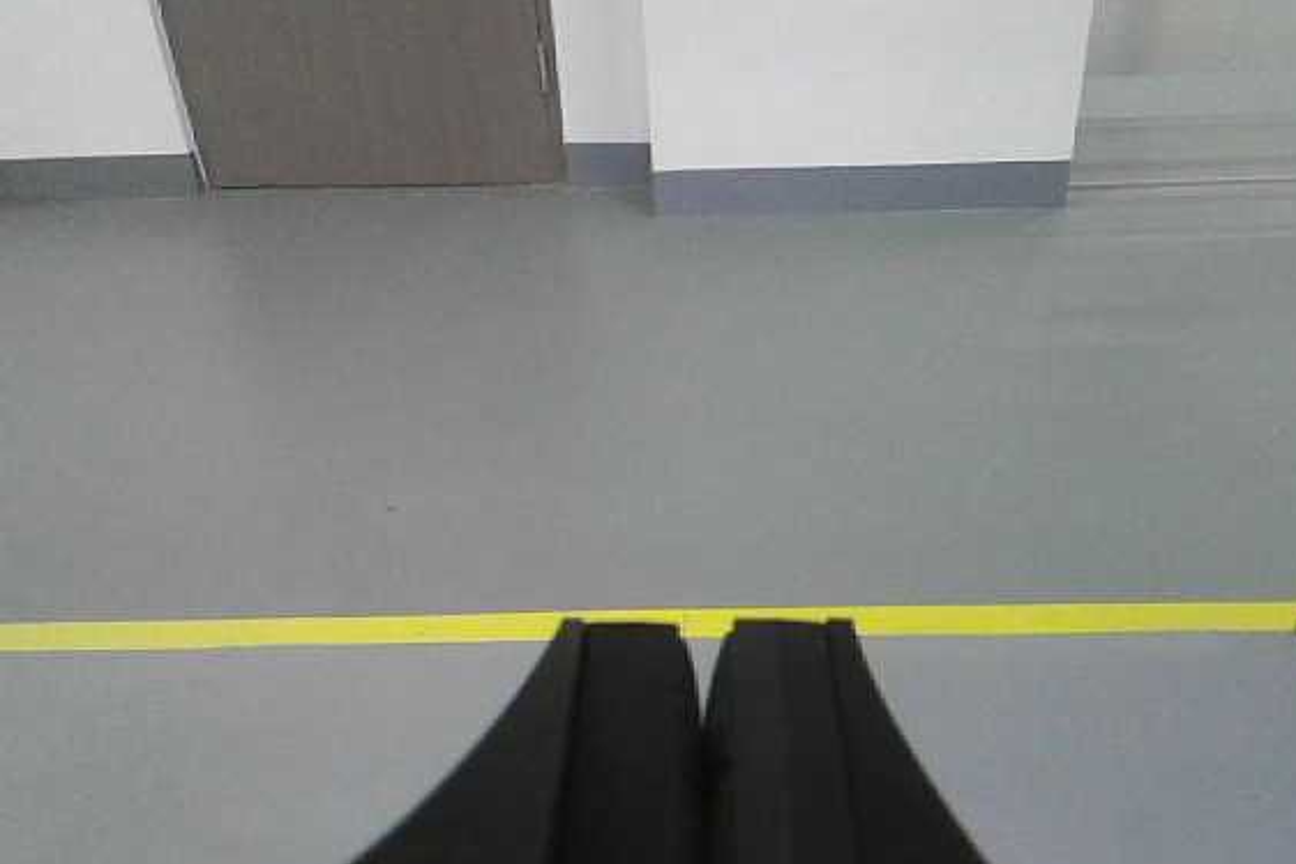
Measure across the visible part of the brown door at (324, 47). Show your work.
Actual size ≈ 93.0 cm
Endpoints: (169, 47), (554, 47)
Size in the image = 554 - 169 = 385 px
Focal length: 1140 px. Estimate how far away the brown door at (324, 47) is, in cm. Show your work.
Depth = focal length × actual size / size in the image = 1140 × 93.0 / 385 = 275.4 cm
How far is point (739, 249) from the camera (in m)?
2.491
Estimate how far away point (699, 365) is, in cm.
205.4
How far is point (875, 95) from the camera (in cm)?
253.5
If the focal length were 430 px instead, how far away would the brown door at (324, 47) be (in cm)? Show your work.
Depth = focal length × actual size / size in the image = 430 × 93.0 / 385 = 103.9 cm
